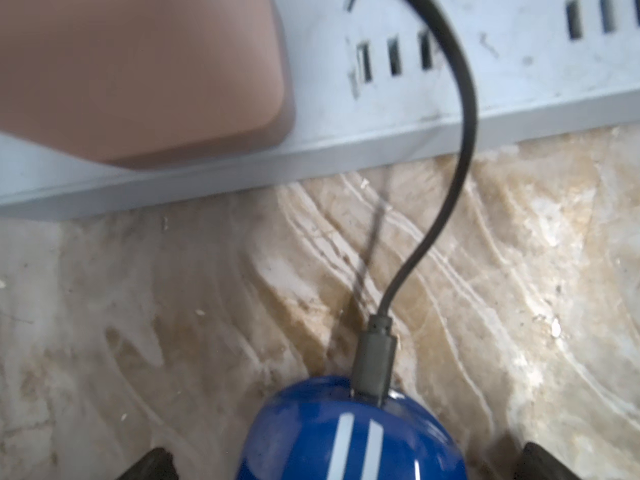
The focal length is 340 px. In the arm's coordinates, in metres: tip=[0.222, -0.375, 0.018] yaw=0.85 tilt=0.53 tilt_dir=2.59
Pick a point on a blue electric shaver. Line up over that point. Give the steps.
Blue electric shaver: pixel (349, 479)
Where the gripper would land: (345, 462)
Gap right in the image ~ 0.003 m
Gap up in the image ~ 0.010 m, ignoring height (the point only appears below the landing spot because of the viewpoint)
Image right, in the arm's axes = (cos(yaw), sin(yaw)) = (cos(0.85), sin(0.85)) = (0.660, 0.751)
Image up, in the arm's axes = (-sin(yaw), cos(yaw)) = (-0.751, 0.660)
Move = gap right * image right + gap up * image up = 0.003 * (0.660, 0.751) + 0.010 * (-0.751, 0.660) = (-0.006, 0.009) m
Goal = tip + move = (0.222, -0.375) + (-0.006, 0.009) = (0.216, -0.366) m
Distance to move = sqrt((-0.006)**2 + 0.009**2) = 0.011 m
Lined up before moving (within 0.02 m)? 0.011 < 0.02, so yes
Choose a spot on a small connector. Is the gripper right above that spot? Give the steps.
Small connector: pixel (372, 364)
Where the gripper would land: (345, 462)
Gap right in the image ~ 0.008 m
Gap up in the image ~ 0.029 m
Image right, in the arm's axes = (cos(yaw), sin(yaw)) = (cos(0.85), sin(0.85)) = (0.660, 0.751)
Image up, in the arm's axes = (-sin(yaw), cos(yaw)) = (-0.751, 0.660)
Move = gap right * image right + gap up * image up = 0.008 * (0.660, 0.751) + 0.029 * (-0.751, 0.660) = (-0.016, 0.025) m
Goal = tip + move = (0.222, -0.375) + (-0.016, 0.025) = (0.206, -0.350) m
Distance to move = sqrt((-0.016)**2 + 0.025**2) = 0.030 m
Lined up (within 0.02 m)? 0.030 >= 0.02, so no
